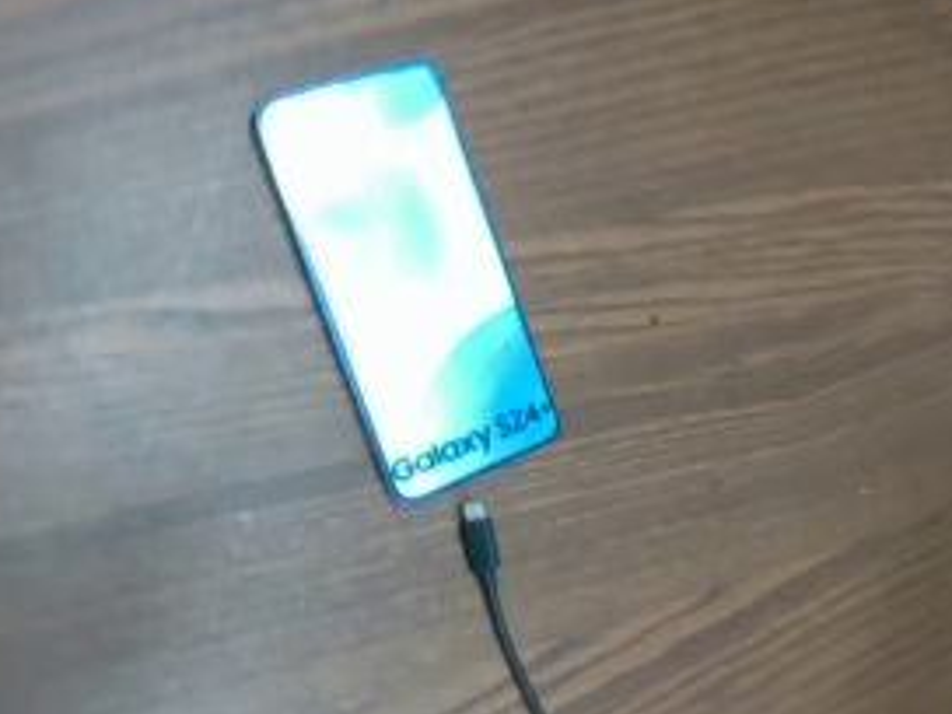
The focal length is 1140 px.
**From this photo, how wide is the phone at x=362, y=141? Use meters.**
roughly 0.074 m

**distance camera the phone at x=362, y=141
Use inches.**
Looks like 16.9 in.

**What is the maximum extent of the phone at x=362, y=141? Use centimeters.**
It measures roughly 15.7 cm.

